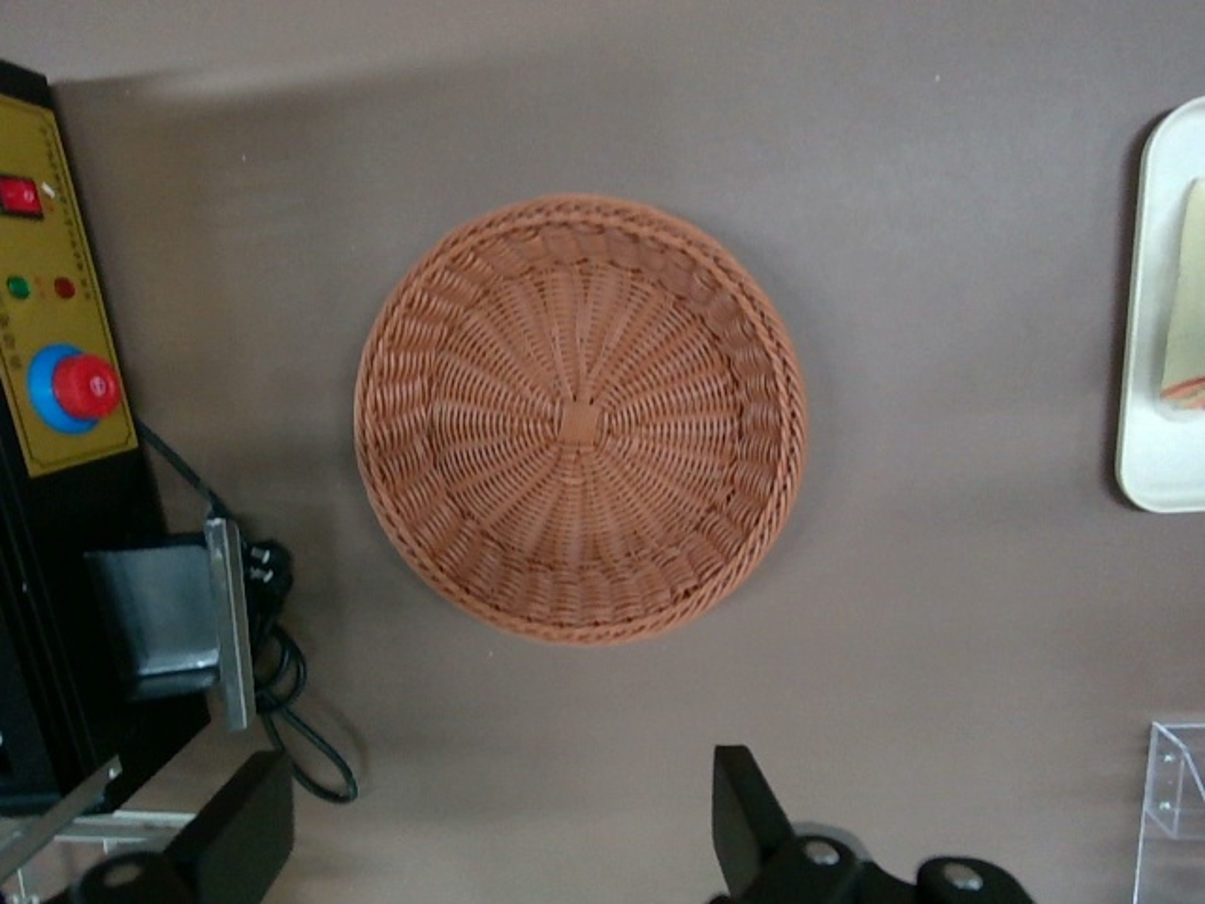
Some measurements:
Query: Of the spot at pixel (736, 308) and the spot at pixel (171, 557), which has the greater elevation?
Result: spot at pixel (171, 557)
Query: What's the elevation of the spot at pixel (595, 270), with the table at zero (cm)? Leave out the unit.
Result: 1.8
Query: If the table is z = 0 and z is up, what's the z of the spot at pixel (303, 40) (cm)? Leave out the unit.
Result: 0.0
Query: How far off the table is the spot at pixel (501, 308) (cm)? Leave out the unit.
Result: 1.7
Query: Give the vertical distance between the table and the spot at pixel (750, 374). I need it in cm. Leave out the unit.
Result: 3.4
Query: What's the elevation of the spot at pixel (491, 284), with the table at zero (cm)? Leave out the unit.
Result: 2.2
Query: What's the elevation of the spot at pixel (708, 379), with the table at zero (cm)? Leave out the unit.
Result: 1.8
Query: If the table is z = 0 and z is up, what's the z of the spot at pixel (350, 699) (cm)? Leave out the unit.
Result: 0.0
